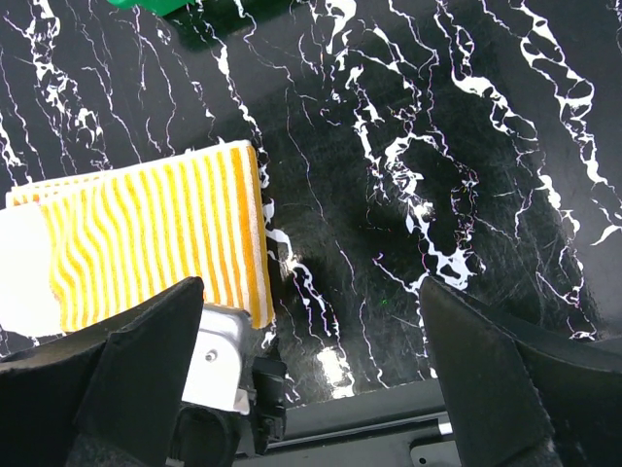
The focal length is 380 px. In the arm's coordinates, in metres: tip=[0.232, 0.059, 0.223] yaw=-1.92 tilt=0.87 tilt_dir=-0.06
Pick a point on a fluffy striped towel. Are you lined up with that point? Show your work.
Fluffy striped towel: at (123, 233)
Spot straight below the gripper: (387, 247)
Gap right in the picture ≈ -0.280 m
Gap up in the picture ≈ 0.012 m
Picture right, in the arm's axes = (cos(yaw), sin(yaw)) = (cos(-1.92), sin(-1.92)) = (-0.342, -0.940)
Picture up, in the arm's axes = (-sin(yaw), cos(yaw)) = (0.940, -0.342)
Move = gap right × picture right + gap up × picture up = -0.280 × (-0.342, -0.940) + 0.012 × (0.940, -0.342) = (0.107, 0.259) m
Goal = tip + move = (0.232, 0.059) + (0.107, 0.259) = (0.339, 0.318) m
Length of the move = √(0.107² + 0.259²) = 0.280 m
Lined up (within 0.02 m)? 0.280 ≥ 0.02, so no
